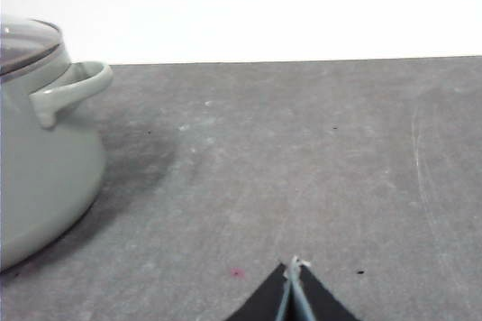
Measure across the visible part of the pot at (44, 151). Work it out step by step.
Real size ≈ 16.2 cm
Edges: (56, 27), (56, 237)
Size in pixels = 237 − 27 = 210 px
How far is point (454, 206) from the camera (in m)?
0.353
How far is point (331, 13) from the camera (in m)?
0.675
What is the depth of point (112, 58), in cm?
71.5
